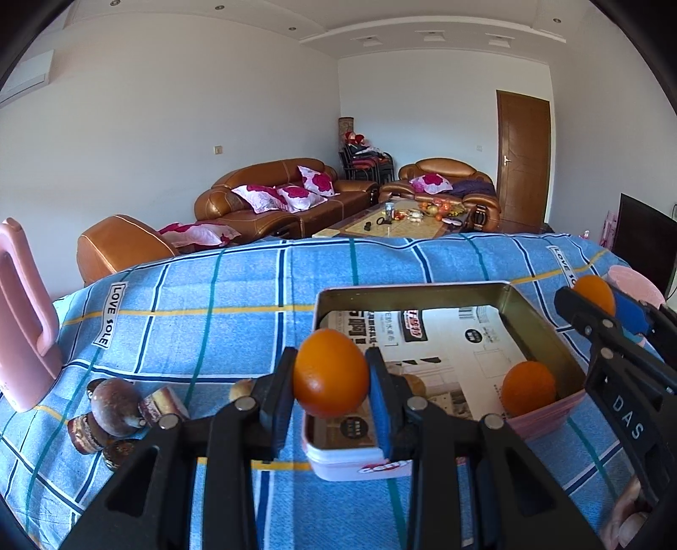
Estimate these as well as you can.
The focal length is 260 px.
Any idea how wide the small orange at pixel <330, 367> is? Roughly is fine.
Roughly 3 centimetres.
Report the depth value at the small orange at pixel <330, 367>. Roughly is fine.
Roughly 10 centimetres.
